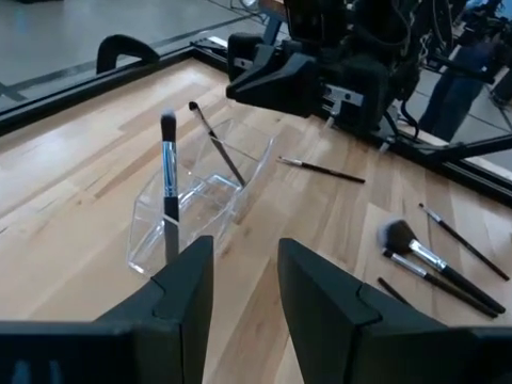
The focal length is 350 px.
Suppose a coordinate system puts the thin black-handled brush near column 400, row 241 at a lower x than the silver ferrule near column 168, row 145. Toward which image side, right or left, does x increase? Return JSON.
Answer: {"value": "left"}
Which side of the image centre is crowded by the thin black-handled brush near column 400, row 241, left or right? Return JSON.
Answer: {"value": "right"}
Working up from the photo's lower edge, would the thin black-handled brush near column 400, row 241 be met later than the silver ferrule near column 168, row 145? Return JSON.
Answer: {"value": "no"}
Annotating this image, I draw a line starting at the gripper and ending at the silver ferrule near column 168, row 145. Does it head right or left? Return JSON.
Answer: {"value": "left"}
